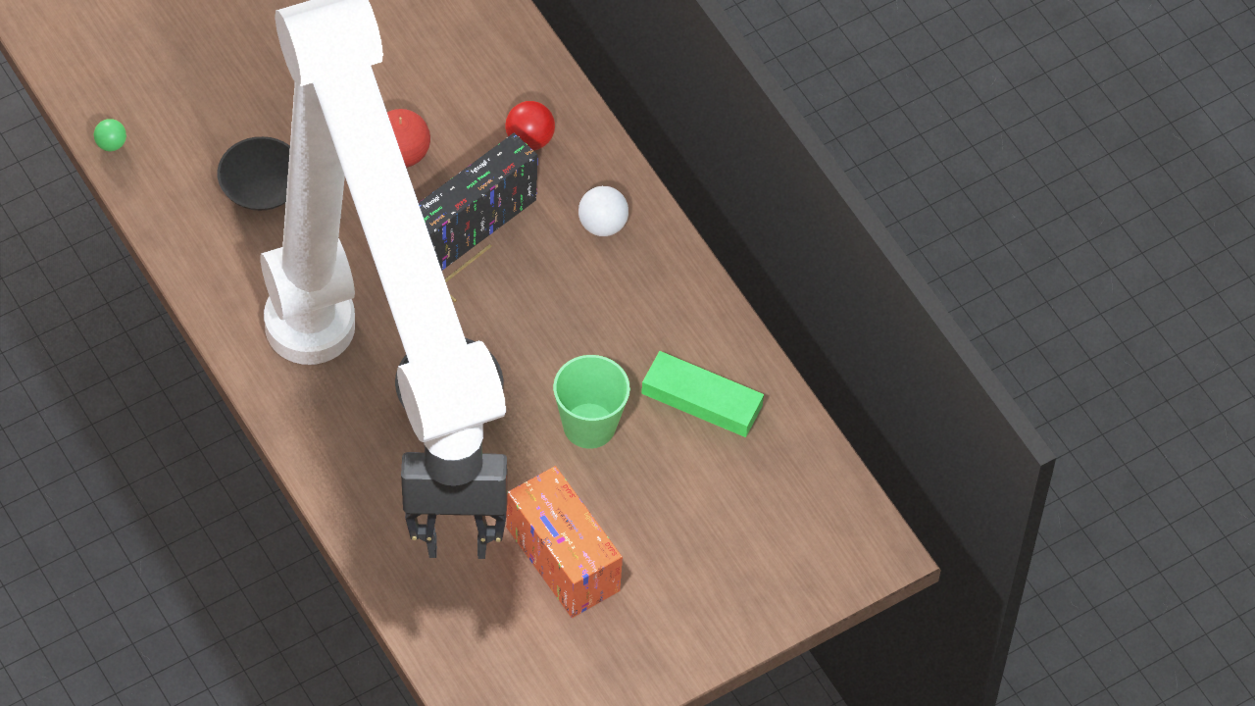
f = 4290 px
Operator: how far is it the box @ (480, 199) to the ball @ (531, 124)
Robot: 0.14 m
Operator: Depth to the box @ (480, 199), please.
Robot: 4.77 m
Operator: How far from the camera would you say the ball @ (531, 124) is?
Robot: 4.86 m
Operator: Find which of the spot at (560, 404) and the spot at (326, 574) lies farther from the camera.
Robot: The spot at (326, 574)
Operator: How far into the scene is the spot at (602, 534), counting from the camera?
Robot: 4.56 m
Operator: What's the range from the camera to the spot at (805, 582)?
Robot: 4.63 m
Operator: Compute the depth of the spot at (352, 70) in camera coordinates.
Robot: 4.09 m
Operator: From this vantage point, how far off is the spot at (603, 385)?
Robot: 4.70 m
